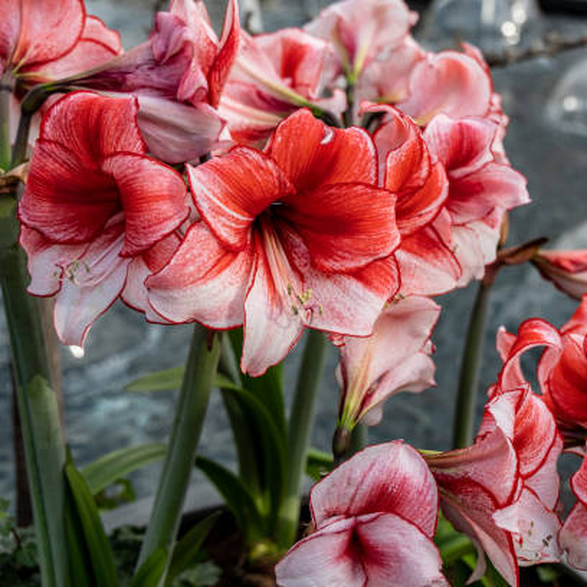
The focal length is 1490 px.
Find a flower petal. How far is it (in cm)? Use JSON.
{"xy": [271, 307], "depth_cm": 92.9}
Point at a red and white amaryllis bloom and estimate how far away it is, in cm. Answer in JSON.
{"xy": [285, 242], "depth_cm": 94.8}
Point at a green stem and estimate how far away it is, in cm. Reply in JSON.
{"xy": [181, 443], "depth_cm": 112.0}
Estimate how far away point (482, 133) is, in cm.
101.7
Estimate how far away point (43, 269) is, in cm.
94.5
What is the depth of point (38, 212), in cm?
92.7
